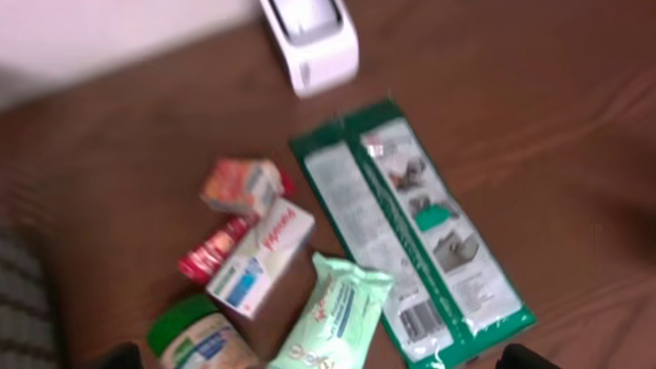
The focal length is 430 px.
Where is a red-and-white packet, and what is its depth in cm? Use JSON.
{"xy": [201, 263], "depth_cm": 44.8}
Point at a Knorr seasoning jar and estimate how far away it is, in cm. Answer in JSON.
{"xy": [207, 359], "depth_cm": 35.8}
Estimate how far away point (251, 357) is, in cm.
37.7
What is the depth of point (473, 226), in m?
0.47
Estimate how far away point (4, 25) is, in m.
0.46
